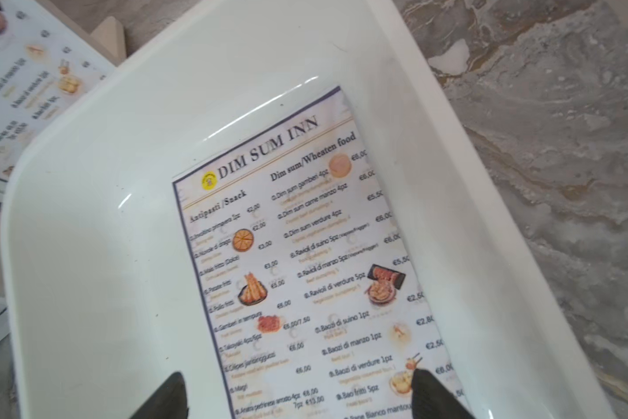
[request] Does the distance from the fingertips to the white tray at (299, 28), in a straight line, come to at most 100 mm? True or false?
[reply] False
[request] Looking across the image horizontally, which side of the Dim Sum Inn menu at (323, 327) are the gripper fingers on?
[reply] Left
[request] in the picture, is the Dim Sum Inn menu down or up relative to the white tray at (299, 28)?
[reply] Down
